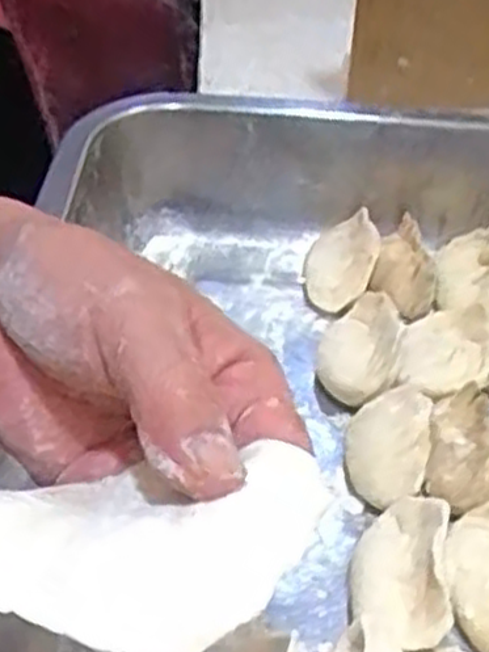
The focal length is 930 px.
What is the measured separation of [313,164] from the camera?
477 millimetres

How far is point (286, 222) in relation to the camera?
0.473 metres

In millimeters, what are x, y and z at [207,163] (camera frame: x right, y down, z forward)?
(-17, -79, 461)

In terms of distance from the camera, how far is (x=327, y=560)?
341mm

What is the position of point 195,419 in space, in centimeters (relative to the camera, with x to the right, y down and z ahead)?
(-1.1, 2.2, 22.2)

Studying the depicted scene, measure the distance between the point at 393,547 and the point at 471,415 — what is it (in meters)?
0.070

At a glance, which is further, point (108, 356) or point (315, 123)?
point (315, 123)

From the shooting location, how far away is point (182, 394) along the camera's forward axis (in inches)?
8.83

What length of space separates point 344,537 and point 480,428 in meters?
0.067

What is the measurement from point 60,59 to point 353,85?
286mm

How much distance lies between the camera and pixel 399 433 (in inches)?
14.27

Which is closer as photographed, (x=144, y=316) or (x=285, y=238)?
(x=144, y=316)

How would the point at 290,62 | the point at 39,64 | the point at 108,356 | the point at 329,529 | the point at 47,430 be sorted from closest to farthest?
the point at 108,356, the point at 47,430, the point at 329,529, the point at 290,62, the point at 39,64

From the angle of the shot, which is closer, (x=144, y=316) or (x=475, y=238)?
(x=144, y=316)

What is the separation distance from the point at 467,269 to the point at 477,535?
16.0 centimetres

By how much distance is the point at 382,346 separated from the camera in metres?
0.382

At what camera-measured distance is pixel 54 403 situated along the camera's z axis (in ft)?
0.884

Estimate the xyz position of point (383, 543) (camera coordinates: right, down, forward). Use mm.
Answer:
(50, 78, 327)

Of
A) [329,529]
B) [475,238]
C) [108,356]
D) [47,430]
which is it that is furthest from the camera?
[475,238]

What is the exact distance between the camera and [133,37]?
82.5 centimetres

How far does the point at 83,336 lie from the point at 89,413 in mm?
40

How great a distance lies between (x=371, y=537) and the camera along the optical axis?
334 mm

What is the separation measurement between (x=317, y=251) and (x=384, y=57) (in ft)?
0.625
